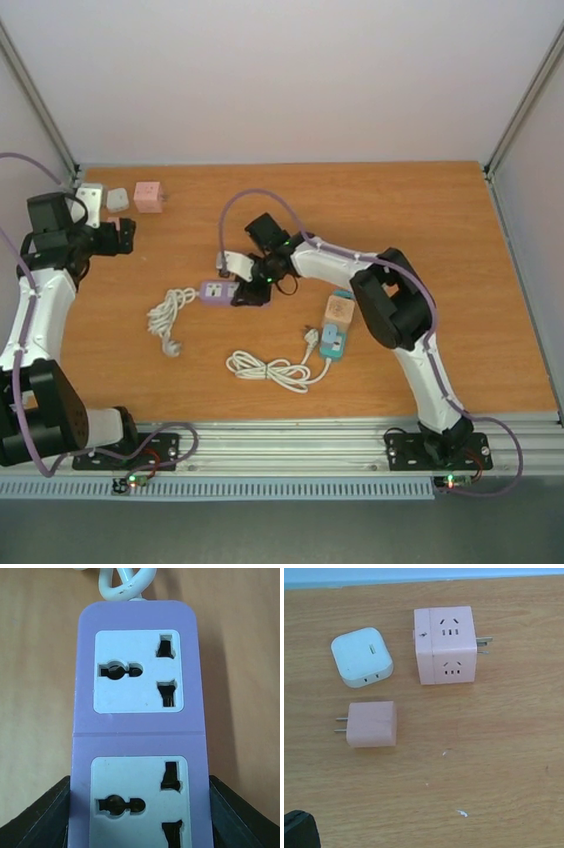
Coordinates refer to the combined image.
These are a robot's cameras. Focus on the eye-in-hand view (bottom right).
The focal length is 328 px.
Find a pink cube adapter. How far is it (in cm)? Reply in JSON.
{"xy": [443, 645], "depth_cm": 31.2}
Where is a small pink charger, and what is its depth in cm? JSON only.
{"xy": [370, 723], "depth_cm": 30.6}
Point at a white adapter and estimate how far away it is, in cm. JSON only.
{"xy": [362, 657], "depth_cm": 35.5}
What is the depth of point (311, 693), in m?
0.350
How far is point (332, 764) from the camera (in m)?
0.313
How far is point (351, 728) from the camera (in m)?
0.303
